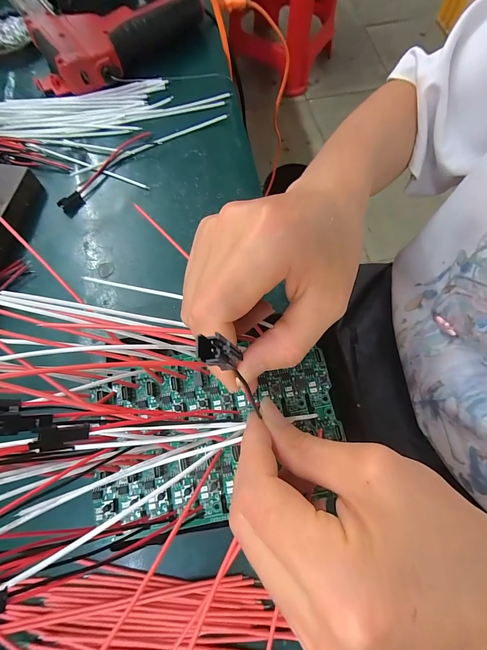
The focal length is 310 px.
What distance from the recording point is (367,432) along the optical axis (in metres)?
0.301

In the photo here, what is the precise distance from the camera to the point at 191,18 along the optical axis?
0.984 feet

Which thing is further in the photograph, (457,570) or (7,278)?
(7,278)

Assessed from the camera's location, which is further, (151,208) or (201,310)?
(151,208)

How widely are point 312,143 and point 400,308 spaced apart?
1157 mm

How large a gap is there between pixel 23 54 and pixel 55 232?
21.8 cm

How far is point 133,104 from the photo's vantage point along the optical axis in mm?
281

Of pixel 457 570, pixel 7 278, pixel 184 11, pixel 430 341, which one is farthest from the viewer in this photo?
pixel 184 11

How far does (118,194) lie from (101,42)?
0.140m

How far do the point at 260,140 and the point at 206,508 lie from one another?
1608 mm

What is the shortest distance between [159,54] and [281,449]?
1.149ft

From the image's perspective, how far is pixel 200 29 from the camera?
0.308m

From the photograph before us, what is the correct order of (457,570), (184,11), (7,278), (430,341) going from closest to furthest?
(457,570) → (7,278) → (430,341) → (184,11)

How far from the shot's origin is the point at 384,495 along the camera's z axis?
105mm

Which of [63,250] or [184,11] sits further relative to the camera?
[184,11]

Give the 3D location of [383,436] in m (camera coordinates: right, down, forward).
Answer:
(0.133, 0.107, 0.295)

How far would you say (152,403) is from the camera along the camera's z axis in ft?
0.593

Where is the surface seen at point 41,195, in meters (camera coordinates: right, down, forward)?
(-0.169, -0.108, 0.259)

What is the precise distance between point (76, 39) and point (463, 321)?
39.4cm

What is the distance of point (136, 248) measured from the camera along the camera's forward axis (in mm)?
240

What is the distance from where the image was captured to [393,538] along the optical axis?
0.309ft

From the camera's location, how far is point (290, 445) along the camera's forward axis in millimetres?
133

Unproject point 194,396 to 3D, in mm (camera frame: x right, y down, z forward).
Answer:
(-28, 42, 180)
